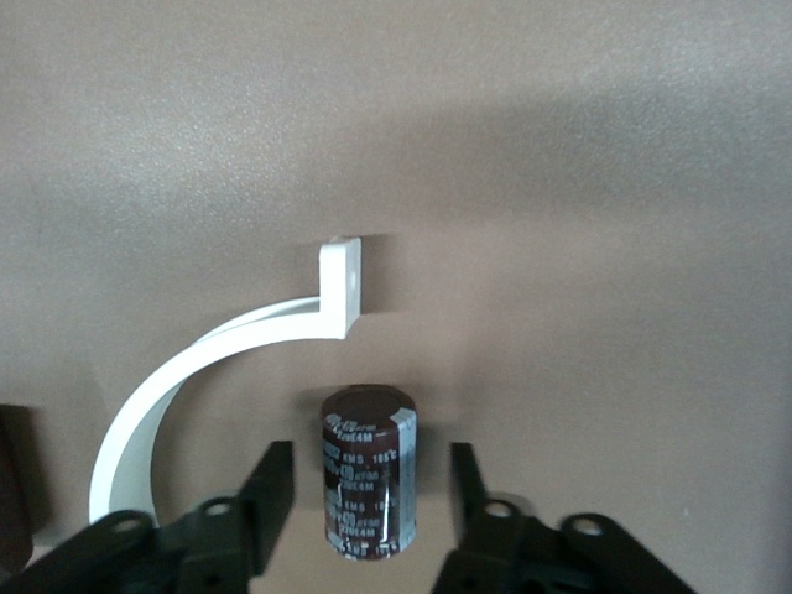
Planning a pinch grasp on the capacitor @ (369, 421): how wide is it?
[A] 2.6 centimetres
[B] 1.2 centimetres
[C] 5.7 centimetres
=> A
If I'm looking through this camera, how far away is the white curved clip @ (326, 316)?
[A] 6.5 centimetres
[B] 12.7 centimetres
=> B
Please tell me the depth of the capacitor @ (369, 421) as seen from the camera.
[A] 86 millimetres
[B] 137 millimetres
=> B
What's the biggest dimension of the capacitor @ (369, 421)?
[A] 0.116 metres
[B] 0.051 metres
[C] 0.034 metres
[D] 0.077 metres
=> B
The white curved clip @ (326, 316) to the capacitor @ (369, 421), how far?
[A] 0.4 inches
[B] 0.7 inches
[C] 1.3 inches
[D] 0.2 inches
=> C
